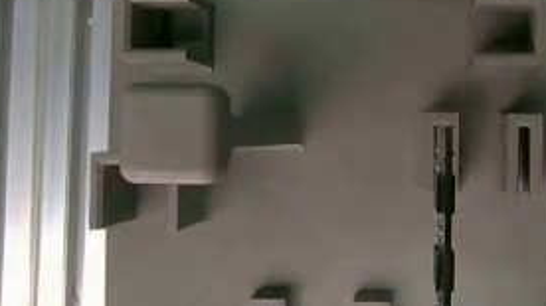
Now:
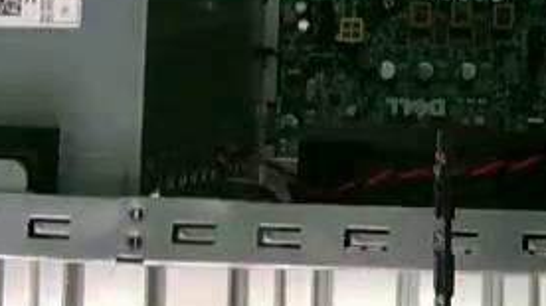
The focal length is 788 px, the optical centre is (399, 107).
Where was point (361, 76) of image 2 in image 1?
out of view
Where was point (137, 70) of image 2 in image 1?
out of view
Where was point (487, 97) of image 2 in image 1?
out of view
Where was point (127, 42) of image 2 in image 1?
out of view
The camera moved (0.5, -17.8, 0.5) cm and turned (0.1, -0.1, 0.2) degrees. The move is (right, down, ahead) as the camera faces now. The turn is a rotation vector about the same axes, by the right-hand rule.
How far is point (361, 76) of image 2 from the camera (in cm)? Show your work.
Match in image 1: out of view, so can't triangulate
Depth by eye ≈ 35.3 cm
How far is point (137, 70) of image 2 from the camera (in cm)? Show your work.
Match in image 1: out of view, so can't triangulate
Depth by eye ≈ 21.3 cm
